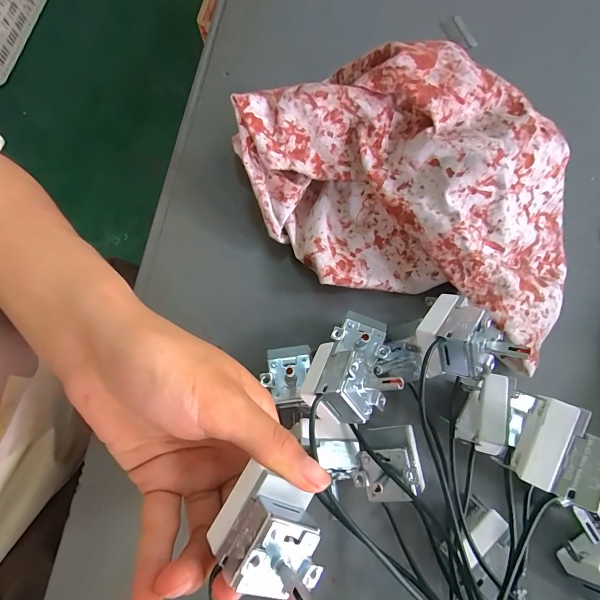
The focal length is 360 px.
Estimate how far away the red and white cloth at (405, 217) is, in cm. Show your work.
Opposite edges: (233, 150), (570, 150)
Real size ≈ 21.9 cm
Size in the image = 570 − 233 = 337 px
Distance from the camera = focal length × real size ÷ size in the image = 360 × 21.9 ÷ 337 = 23.4 cm
